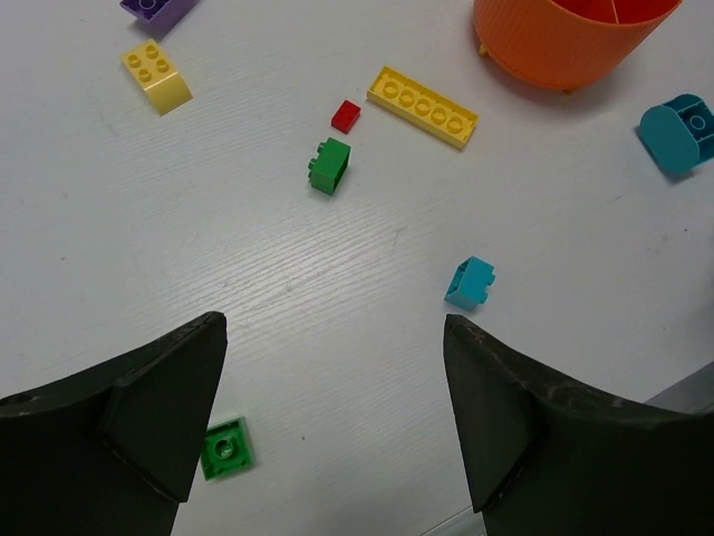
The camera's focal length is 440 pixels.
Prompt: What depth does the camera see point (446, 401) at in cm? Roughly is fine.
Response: 33

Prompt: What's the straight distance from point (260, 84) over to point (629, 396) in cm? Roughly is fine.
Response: 40

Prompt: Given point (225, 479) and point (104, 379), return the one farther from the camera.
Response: point (225, 479)

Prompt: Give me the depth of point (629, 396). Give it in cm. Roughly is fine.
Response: 35

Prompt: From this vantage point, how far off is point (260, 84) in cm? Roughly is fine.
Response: 38

